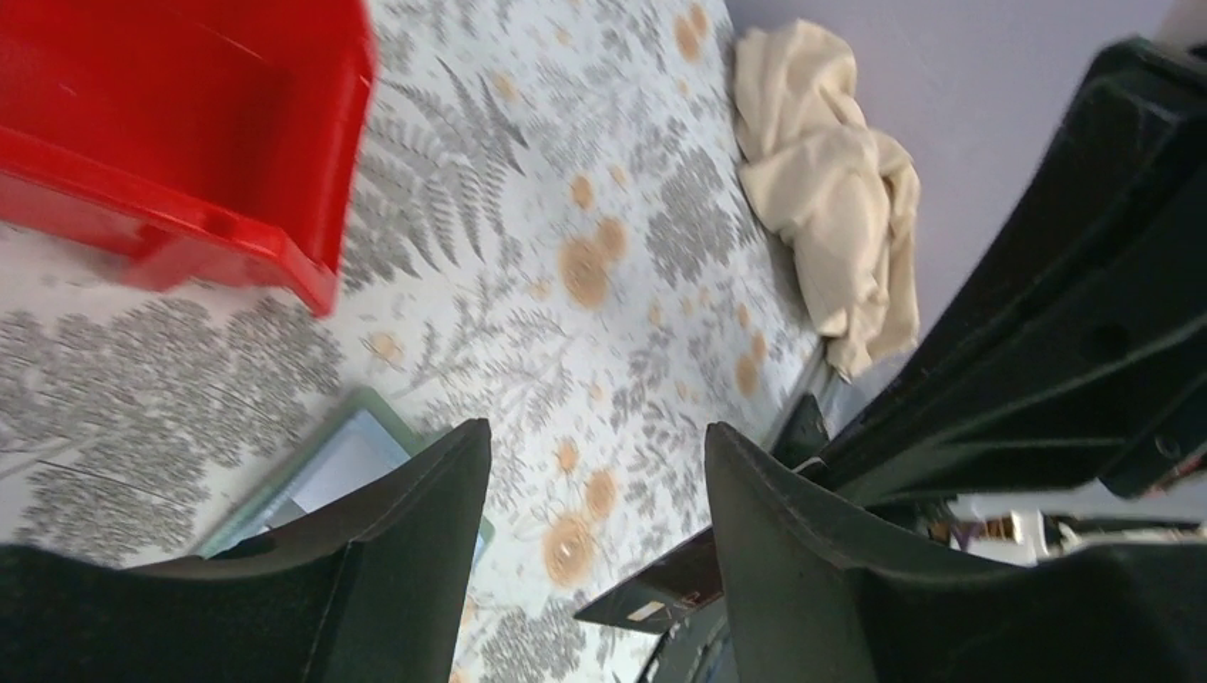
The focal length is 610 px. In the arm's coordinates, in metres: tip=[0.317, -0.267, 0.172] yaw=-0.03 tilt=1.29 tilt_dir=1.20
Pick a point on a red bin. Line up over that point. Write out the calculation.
Red bin: at (182, 103)
Spot straight below the gripper: (312, 457)
Gap right in the picture ≈ -0.066 m
Gap up in the picture ≈ 0.130 m
Picture right, in the arm's axes = (cos(yaw), sin(yaw)) = (cos(-0.03), sin(-0.03)) = (1.000, -0.030)
Picture up, in the arm's axes = (-sin(yaw), cos(yaw)) = (0.030, 1.000)
Move = gap right * picture right + gap up * picture up = -0.066 * (1.000, -0.030) + 0.130 * (0.030, 1.000) = (-0.062, 0.132) m
Goal = tip + move = (0.317, -0.267) + (-0.062, 0.132) = (0.255, -0.135) m
Distance to move = sqrt((-0.062)^2 + 0.132^2) = 0.146 m
Lined up already (within 0.02 m)? 0.146 >= 0.02, so no
